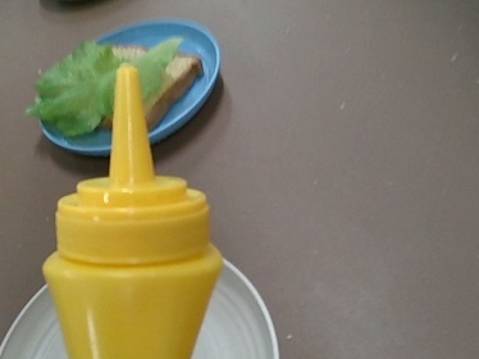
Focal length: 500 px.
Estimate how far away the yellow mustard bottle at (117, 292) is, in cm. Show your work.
Physical size ≈ 3.6 cm
Edge pixels: (44, 274), (204, 315)
Apparent size = √((204 - 44)² + (315 - 274)²) = 165 px
Depth = focal length × physical size / apparent size = 500 × 3.6 / 165 = 10.9 cm
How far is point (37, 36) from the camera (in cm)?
67.5
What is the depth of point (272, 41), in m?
0.517
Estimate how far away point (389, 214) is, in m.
0.355
